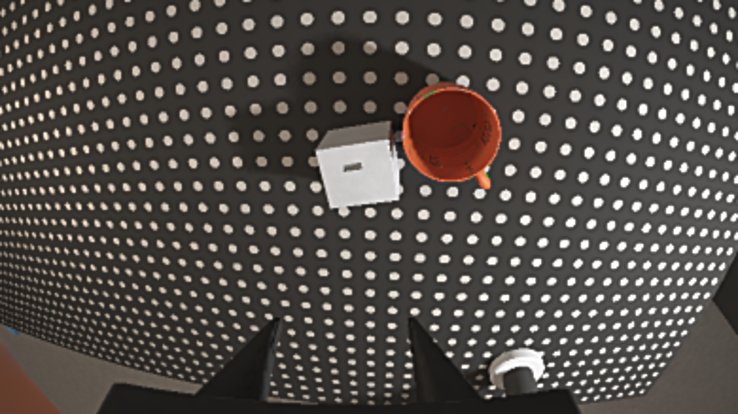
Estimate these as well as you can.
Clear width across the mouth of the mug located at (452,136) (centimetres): 8
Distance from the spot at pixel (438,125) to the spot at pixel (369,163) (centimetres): 9
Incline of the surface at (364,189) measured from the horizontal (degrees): 0
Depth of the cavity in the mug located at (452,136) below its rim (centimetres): 7
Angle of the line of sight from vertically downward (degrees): 29
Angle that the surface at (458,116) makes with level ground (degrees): 0
